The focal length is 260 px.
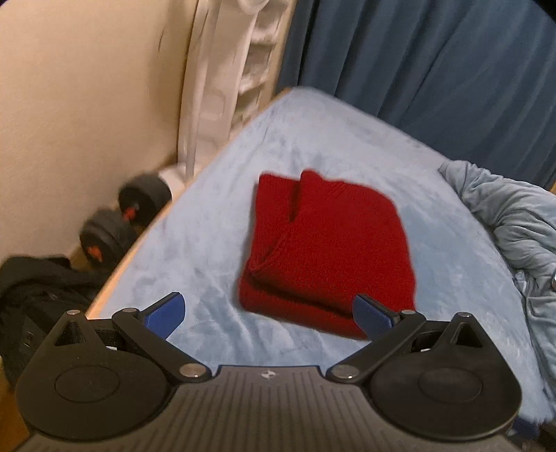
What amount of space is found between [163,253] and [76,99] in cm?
53.6

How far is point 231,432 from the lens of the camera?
40mm

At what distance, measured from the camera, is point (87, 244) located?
0.67m

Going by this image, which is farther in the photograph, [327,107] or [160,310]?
[327,107]

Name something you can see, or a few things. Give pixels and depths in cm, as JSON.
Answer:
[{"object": "light blue fleece bedcover", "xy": [215, 222], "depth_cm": 40.6}]

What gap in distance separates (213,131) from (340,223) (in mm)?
918

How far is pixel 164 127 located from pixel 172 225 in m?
0.81

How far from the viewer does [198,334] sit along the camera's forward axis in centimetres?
26.8

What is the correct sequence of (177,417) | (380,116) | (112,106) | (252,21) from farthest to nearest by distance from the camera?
(380,116), (252,21), (112,106), (177,417)

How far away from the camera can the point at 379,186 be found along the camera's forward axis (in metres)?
0.68

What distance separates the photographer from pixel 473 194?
822 mm

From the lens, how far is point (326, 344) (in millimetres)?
302

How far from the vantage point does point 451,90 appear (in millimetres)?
1001

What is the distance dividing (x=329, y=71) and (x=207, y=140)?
752 mm

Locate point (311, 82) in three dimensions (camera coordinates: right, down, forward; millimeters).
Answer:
(228, -827, 1240)

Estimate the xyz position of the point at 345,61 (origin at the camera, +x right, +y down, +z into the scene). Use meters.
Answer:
(0.398, -0.914, 1.114)

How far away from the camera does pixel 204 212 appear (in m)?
0.42

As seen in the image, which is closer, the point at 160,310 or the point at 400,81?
the point at 160,310
